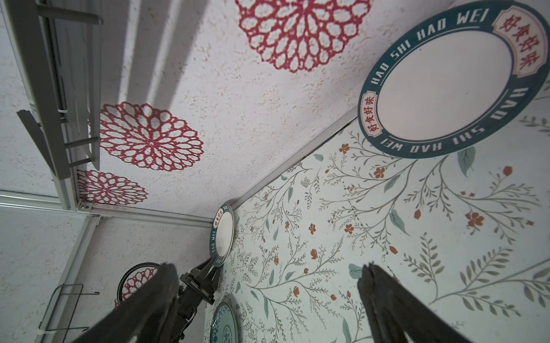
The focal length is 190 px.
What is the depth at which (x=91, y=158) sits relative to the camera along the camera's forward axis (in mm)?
292

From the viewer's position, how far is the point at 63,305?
0.476 m

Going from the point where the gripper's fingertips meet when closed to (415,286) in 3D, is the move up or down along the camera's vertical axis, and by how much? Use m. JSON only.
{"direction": "down", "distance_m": 0.076}

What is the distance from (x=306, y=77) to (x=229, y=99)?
0.455ft

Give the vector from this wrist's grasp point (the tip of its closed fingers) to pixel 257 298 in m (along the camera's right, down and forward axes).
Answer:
(-0.033, 0.223, 0.331)

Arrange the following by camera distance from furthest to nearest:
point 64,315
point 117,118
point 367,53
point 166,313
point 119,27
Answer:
1. point 64,315
2. point 117,118
3. point 367,53
4. point 119,27
5. point 166,313

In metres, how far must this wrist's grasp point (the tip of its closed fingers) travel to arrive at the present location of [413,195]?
0.227

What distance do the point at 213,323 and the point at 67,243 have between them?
46.7 centimetres

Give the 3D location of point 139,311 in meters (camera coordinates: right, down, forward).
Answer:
(-0.047, 0.048, 0.068)

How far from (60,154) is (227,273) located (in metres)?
0.469

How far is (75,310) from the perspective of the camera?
484 mm

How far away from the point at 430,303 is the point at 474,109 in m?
0.200

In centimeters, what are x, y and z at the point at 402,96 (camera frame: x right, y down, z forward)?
(18.5, -9.4, 27.3)

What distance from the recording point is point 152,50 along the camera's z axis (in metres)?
0.266

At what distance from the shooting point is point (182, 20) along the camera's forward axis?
24.1cm

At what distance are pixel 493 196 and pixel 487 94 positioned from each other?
10.2 centimetres

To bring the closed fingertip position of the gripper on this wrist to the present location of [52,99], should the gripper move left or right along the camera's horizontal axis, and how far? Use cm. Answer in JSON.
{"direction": "left", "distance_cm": 18.8}

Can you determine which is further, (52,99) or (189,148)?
(189,148)

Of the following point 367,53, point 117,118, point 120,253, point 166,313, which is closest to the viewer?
point 166,313

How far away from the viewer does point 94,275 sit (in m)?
0.552

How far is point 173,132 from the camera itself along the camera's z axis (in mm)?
394

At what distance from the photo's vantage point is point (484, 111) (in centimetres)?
20.0

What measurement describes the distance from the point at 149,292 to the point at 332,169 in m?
0.317

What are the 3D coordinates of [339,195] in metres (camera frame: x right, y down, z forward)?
(0.112, 0.044, 0.322)

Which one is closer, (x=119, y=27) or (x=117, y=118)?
(x=119, y=27)

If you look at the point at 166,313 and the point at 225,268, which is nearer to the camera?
the point at 166,313

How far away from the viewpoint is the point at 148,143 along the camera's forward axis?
41.4cm
